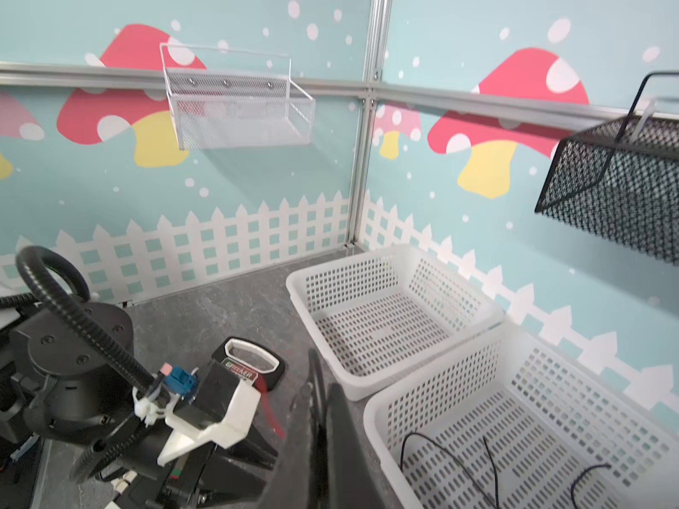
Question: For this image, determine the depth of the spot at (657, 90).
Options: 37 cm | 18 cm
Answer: 37 cm

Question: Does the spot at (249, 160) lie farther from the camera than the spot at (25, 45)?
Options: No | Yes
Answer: Yes

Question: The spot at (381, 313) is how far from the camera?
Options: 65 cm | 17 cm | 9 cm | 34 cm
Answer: 65 cm

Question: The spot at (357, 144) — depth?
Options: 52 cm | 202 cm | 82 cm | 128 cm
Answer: 82 cm

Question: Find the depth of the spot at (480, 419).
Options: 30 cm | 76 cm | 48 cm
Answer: 48 cm

